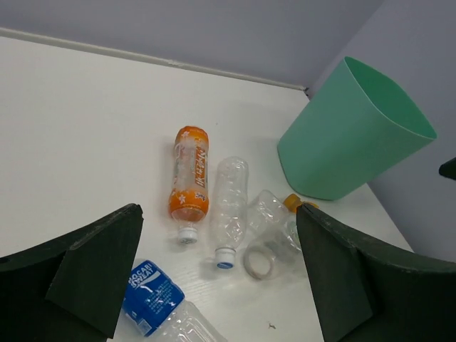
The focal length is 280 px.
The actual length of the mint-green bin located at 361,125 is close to 32.5 centimetres.
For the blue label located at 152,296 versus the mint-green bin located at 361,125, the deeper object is the mint-green bin.
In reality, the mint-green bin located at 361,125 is 22.1 centimetres wide.
